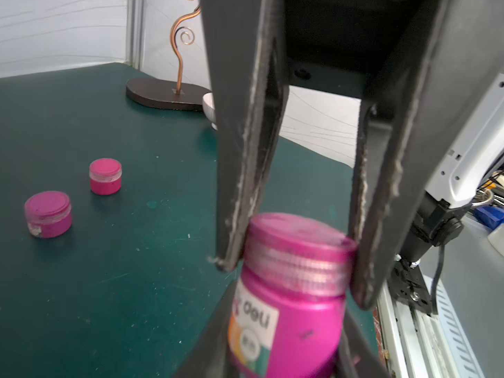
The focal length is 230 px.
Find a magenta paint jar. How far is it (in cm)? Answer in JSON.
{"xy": [289, 303], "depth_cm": 5.9}
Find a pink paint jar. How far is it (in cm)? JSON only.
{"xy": [48, 205], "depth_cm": 23.4}
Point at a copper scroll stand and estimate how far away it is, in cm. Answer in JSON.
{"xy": [159, 94], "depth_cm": 54.1}
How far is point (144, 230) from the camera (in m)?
0.288
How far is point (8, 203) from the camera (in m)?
0.255
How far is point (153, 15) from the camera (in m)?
0.630
